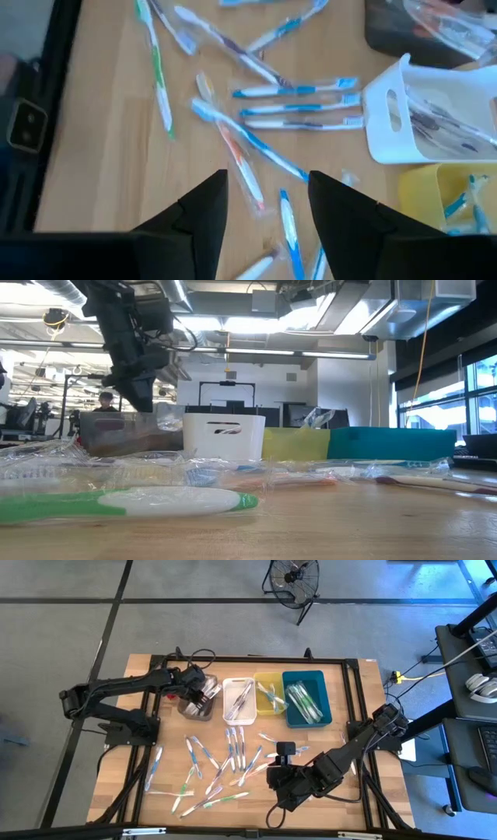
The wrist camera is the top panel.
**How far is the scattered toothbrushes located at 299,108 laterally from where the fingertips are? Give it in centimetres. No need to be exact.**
Right: 6 centimeters.

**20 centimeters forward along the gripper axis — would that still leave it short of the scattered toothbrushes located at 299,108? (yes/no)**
Yes.

